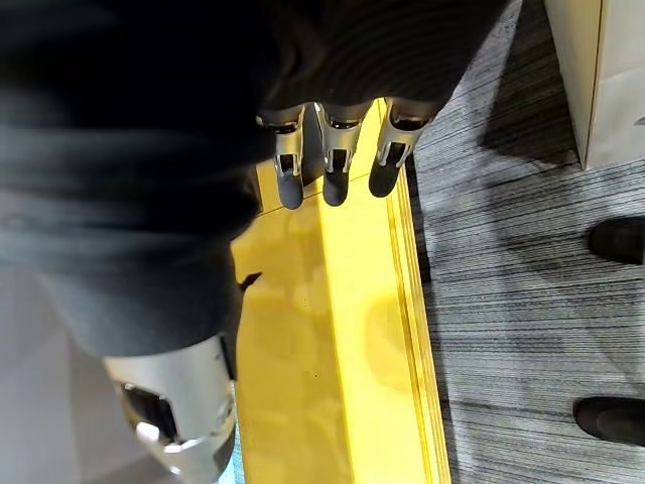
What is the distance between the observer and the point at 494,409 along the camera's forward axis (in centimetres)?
53.2

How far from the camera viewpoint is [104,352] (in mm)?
61

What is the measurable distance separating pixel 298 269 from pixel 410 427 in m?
0.298

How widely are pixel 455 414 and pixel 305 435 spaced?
286 mm

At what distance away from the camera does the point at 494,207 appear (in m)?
0.523

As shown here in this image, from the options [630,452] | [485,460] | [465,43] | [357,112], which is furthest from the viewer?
[485,460]

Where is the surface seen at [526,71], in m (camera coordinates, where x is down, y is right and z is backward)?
(-0.297, 0.345, -0.483)

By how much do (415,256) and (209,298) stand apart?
43.6 cm

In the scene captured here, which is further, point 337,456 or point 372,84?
point 337,456

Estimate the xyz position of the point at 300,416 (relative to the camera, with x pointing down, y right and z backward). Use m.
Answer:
(0.301, -0.023, -0.562)

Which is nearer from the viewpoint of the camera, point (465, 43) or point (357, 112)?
point (465, 43)

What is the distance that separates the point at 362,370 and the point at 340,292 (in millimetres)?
125

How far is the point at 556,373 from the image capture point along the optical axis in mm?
474

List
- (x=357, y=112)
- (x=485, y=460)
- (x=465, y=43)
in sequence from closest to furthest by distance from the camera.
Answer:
(x=465, y=43)
(x=357, y=112)
(x=485, y=460)

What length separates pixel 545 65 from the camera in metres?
0.466

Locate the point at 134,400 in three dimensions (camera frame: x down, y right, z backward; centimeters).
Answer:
(3.2, -3.9, -6.7)

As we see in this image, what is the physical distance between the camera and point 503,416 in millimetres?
522

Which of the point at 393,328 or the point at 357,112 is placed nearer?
the point at 357,112

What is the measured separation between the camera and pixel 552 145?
18.36 inches

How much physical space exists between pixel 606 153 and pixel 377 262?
32.7 cm

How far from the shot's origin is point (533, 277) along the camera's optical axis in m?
0.491

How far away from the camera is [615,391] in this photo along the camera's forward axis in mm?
428

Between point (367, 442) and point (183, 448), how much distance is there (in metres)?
0.479
